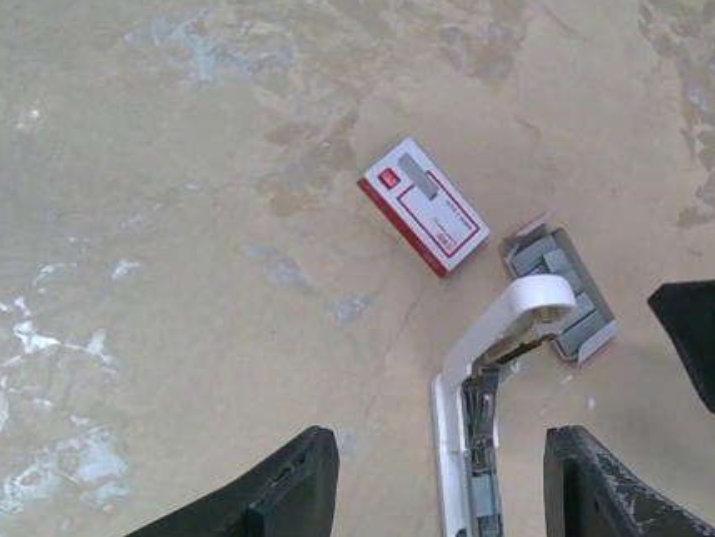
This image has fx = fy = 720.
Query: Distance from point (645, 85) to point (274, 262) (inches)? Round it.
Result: That's roughly 11 in.
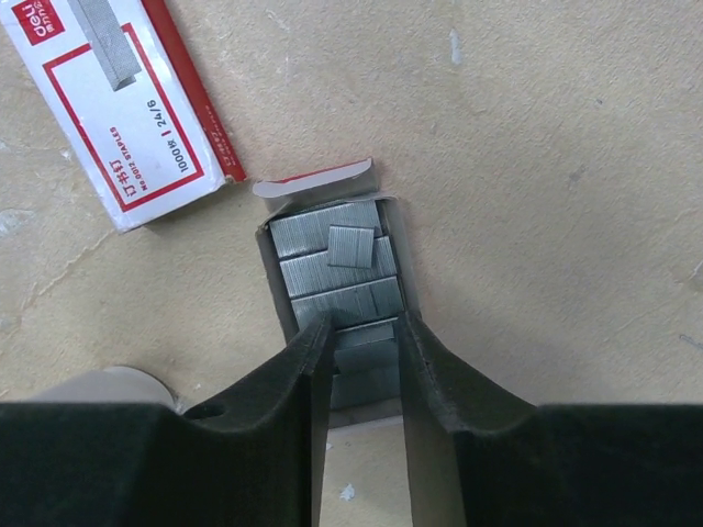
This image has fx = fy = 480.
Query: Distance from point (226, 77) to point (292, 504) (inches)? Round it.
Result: That's roughly 5 in.
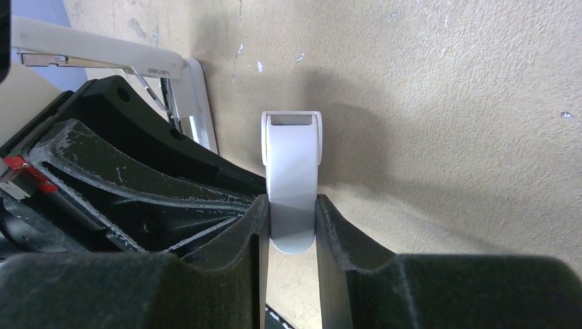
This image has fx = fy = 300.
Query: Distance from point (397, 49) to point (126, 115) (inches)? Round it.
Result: That's roughly 5 in.
